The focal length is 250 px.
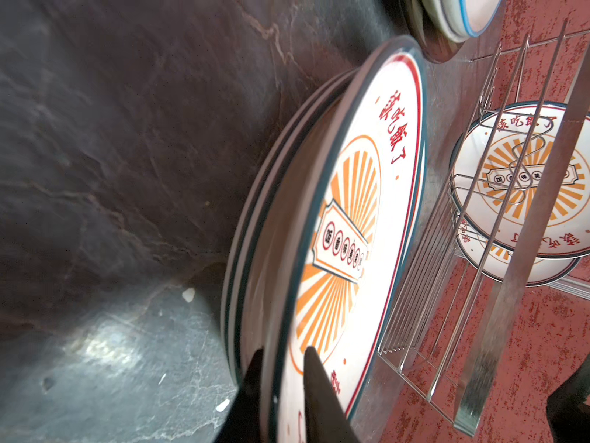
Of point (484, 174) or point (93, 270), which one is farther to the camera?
point (484, 174)

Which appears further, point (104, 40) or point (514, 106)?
point (514, 106)

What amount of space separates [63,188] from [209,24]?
0.219 ft

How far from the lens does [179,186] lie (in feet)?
0.297

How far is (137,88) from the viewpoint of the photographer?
73mm

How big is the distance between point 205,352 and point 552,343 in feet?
3.132

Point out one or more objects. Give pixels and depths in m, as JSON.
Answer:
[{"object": "top sunburst plate", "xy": [356, 172], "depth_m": 0.140}]

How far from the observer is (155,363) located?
0.103 meters

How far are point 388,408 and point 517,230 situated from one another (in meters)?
0.522

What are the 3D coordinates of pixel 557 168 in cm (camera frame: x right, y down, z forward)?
(22.1, -4.2, 21.8)

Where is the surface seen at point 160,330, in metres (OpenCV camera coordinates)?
(-0.055, 0.042, 0.101)

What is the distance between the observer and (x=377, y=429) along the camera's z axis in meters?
0.571

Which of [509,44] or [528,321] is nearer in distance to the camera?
[509,44]

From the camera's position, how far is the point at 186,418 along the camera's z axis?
0.409ft

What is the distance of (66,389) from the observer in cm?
8.0

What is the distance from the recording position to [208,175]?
9.8cm

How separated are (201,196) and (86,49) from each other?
5.1 cm

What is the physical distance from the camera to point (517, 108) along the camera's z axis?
320 mm
